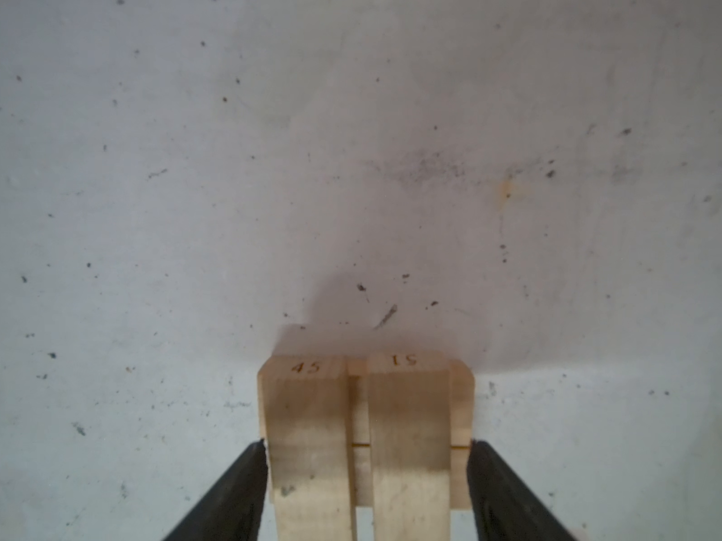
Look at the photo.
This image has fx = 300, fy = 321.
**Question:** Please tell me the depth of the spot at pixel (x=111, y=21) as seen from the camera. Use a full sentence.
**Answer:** Seen from the camera, the spot at pixel (x=111, y=21) lies at a depth of 10.5cm.

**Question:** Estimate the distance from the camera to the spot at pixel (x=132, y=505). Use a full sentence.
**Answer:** Looking through the camera, the spot at pixel (x=132, y=505) is about 12.9cm away.

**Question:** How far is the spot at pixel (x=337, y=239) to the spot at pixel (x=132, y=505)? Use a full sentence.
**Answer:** The distance of the spot at pixel (x=337, y=239) from the spot at pixel (x=132, y=505) is about 14.0cm.

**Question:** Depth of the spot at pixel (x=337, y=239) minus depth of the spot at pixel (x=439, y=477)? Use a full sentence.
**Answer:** Measured from the camera, the spot at pixel (x=337, y=239) sits behind the spot at pixel (x=439, y=477) by 2.2cm.

